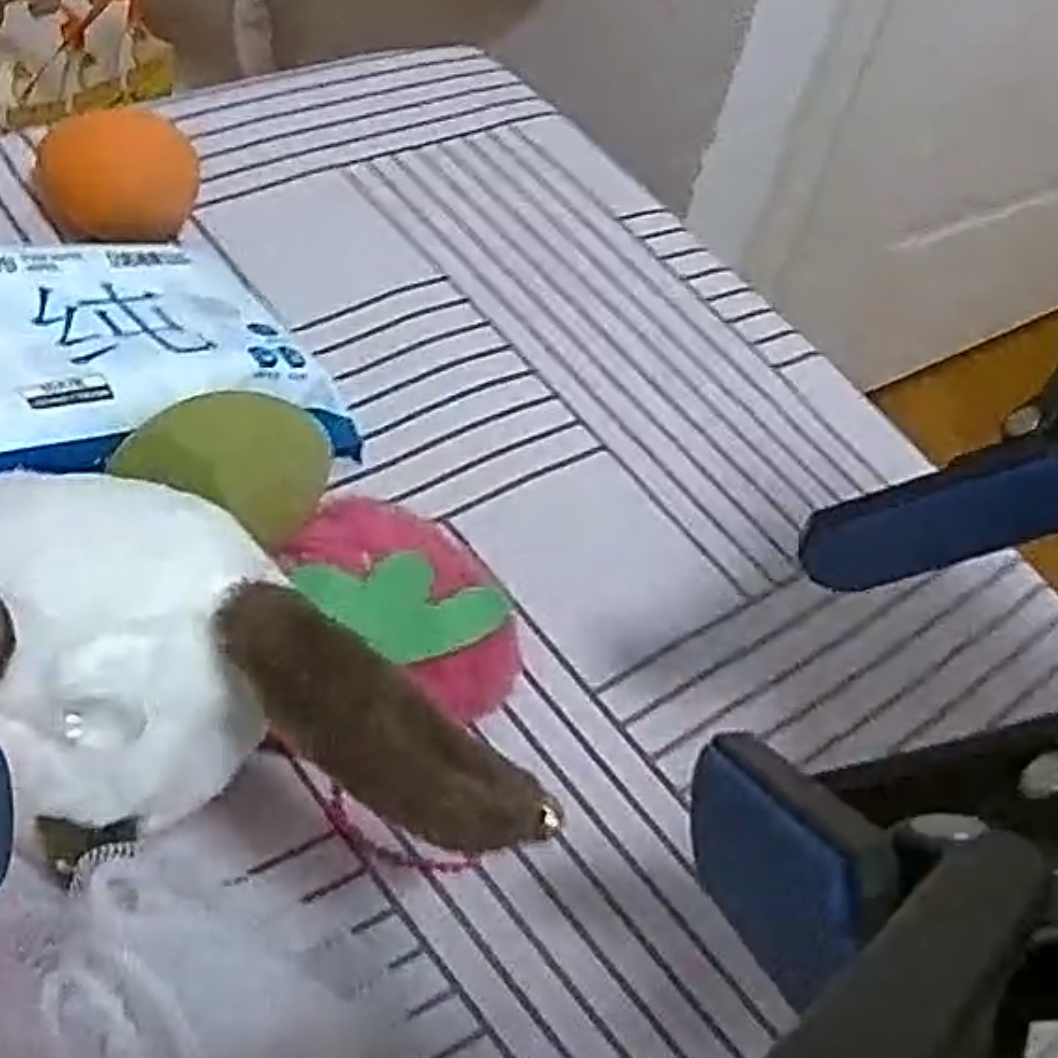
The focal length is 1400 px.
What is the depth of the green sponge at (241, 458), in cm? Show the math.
True size ~ 4.2 cm
Endpoints: (152, 417), (323, 496)
Size in the image = sqrt((323 - 152)**2 + (496 - 417)**2) = 188 px
Distance = focal length * true size / size in the image = 1400 * 4.2 / 188 = 31.3 cm
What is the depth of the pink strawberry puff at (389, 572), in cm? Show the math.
True size ~ 5.7 cm
Endpoints: (316, 511), (516, 679)
Size in the image = sqrt((516 - 316)**2 + (679 - 511)**2) = 261 px
Distance = focal length * true size / size in the image = 1400 * 5.7 / 261 = 30.6 cm
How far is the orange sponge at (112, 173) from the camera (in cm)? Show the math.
True size ~ 5.1 cm
Endpoints: (30, 173), (200, 173)
Size in the image = 200 - 30 = 170 px
Distance = focal length * true size / size in the image = 1400 * 5.1 / 170 = 42.0 cm
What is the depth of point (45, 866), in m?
0.236
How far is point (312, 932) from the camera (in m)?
0.272
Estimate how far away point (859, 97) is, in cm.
98.9
